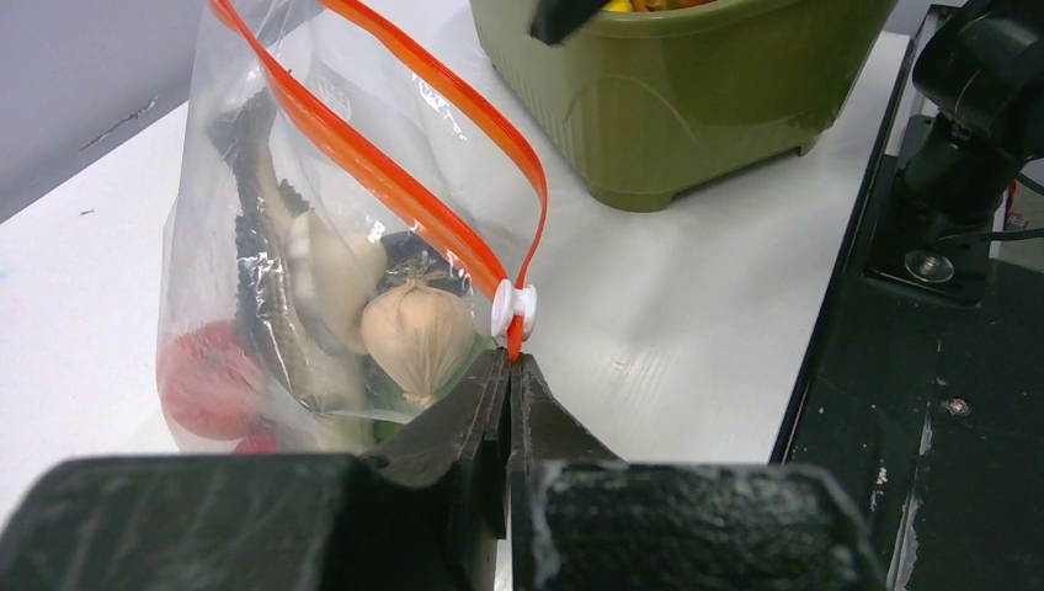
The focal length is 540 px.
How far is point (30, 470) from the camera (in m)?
0.351
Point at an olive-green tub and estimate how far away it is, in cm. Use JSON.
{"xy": [690, 111], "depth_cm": 35.2}
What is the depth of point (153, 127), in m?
0.595
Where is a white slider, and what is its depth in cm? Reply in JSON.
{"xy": [513, 310], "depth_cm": 14.3}
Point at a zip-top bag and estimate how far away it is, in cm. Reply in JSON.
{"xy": [307, 186], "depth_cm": 20.7}
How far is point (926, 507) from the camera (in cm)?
28.0
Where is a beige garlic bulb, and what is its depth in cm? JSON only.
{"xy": [416, 335], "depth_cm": 18.1}
